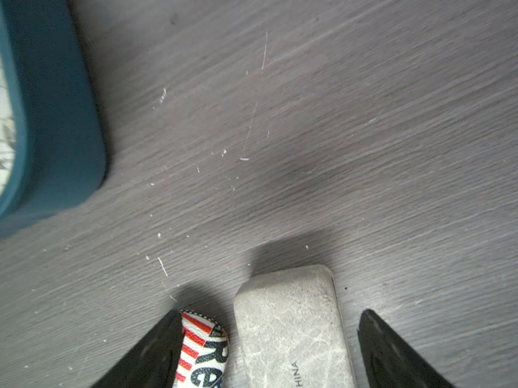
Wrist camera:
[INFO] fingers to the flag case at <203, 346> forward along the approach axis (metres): 0.029
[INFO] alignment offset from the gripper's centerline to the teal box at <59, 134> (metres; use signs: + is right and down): [-0.141, -0.059]
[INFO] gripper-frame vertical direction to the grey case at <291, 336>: down
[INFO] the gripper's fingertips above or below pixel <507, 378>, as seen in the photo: above
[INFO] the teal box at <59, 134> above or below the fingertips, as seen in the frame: above
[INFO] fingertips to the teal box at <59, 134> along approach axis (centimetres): 8.0
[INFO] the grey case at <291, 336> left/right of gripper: right
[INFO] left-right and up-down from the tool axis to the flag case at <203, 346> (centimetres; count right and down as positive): [-5.0, 6.7]
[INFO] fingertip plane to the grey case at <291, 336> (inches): 0.8
